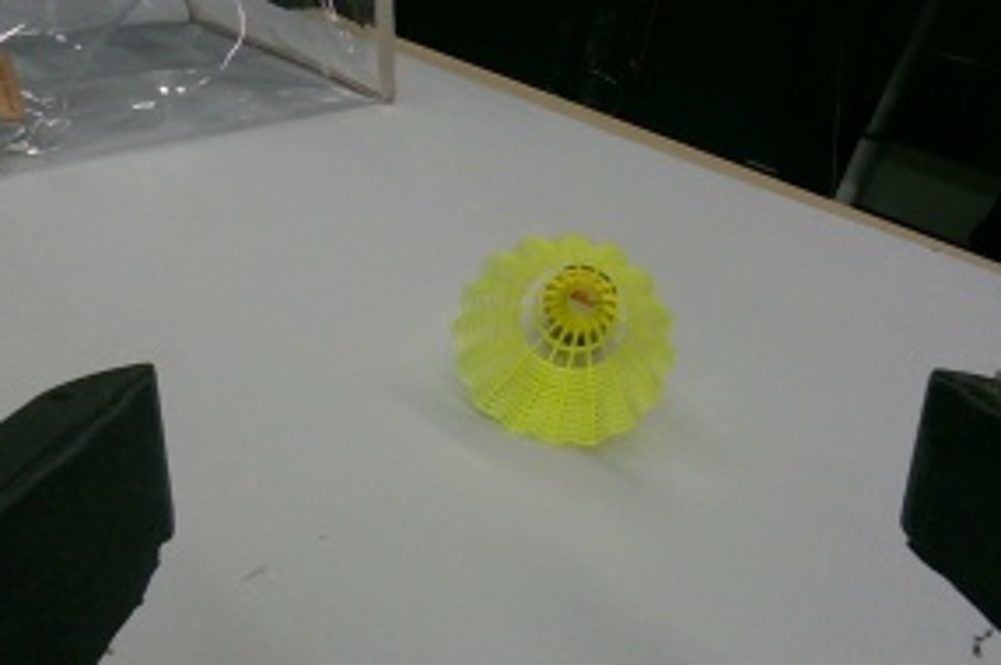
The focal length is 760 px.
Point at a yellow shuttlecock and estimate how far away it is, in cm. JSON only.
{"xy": [561, 323], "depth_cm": 25.7}
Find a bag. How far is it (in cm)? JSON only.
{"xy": [36, 40], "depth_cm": 40.3}
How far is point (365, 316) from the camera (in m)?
0.28
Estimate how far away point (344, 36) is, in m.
0.48
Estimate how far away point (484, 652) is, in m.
0.17
